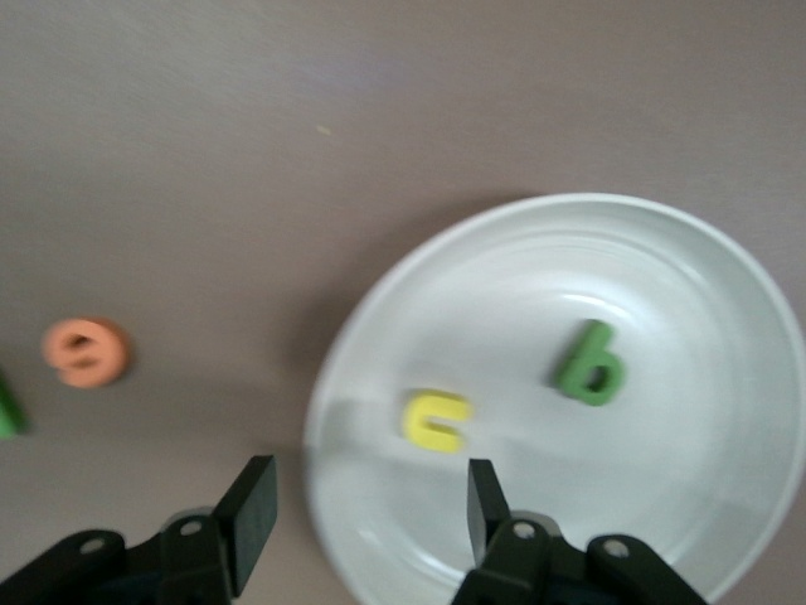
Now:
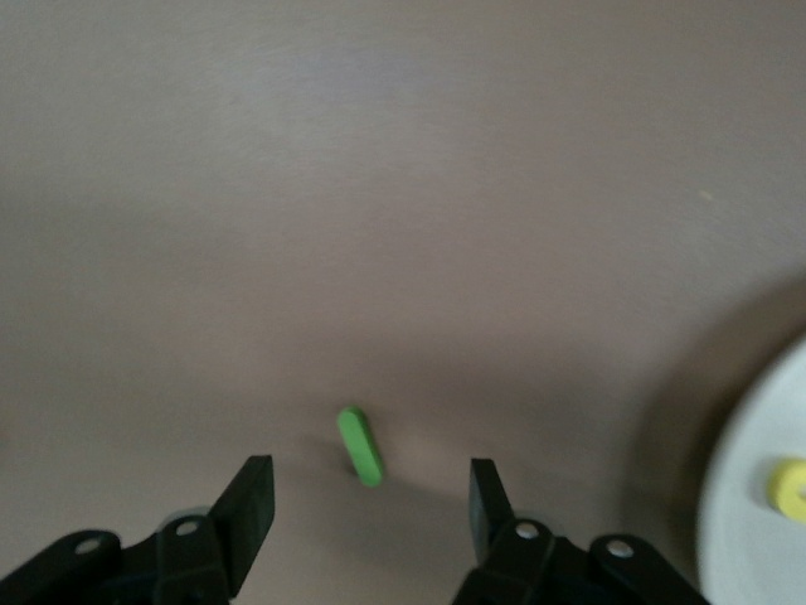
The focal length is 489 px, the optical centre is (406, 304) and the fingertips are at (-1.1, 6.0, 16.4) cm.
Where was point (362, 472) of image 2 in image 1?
out of view
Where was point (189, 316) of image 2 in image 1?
out of view
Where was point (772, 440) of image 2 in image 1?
[401, 374]
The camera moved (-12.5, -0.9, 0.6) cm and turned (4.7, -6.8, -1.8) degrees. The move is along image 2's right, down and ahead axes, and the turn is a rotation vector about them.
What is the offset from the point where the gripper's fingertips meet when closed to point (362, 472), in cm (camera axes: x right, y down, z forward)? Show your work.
Same point in image 1: out of view, so can't triangulate
Estimated depth ≈ 19.5 cm
Right of the camera = (x - centre x) · depth / focal length = (362 - 406) · 19.5 / 489 = -1.8 cm
Down from the camera = (y - centre y) · depth / focal length = (472 - 304) · 19.5 / 489 = 6.7 cm
Offset = (right, down, depth) - fingertips = (-1.8, 6.7, 19.5) - (-1.1, 6.0, 16.4) = (-0.7, 0.7, 3.1) cm
Would the fingertips close on that exact spot? no
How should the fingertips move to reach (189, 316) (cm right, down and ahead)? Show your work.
Same point in image 1: out of view, so can't triangulate
Estimated depth ≈ 19.8 cm
Right of the camera = (x - centre x) · depth / focal length = (189 - 406) · 19.8 / 489 = -8.8 cm
Down from the camera = (y - centre y) · depth / focal length = (316 - 304) · 19.8 / 489 = 0.5 cm
Offset = (right, down, depth) - fingertips = (-8.8, 0.5, 19.8) - (-1.1, 6.0, 16.4) = (-7.7, -5.5, 3.4) cm
Would the fingertips close on that exact spot? no
